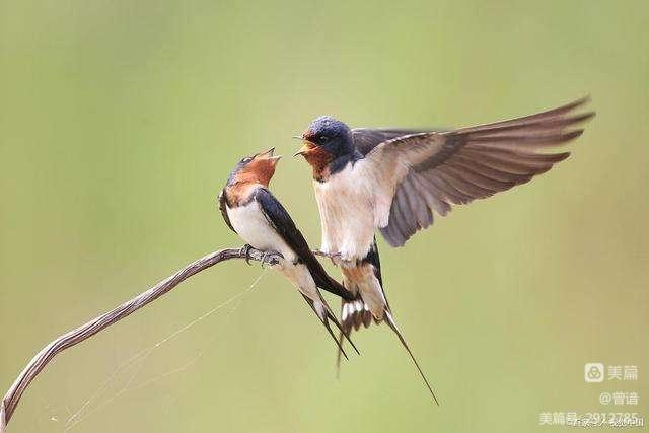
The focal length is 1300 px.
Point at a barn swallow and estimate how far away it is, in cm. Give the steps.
Location: (416, 188)
Endpoints: (322, 234), (586, 98)
Apparent size = sqrt((586 - 322)^2 + (234 - 98)^2) = 297 px
Physical size: about 17.5 cm
Depth = focal length * physical size / apparent size = 1300 * 17.5 / 297 = 76.6 cm
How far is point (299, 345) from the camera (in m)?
0.979
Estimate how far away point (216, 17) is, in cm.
106.4
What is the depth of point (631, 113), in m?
1.060
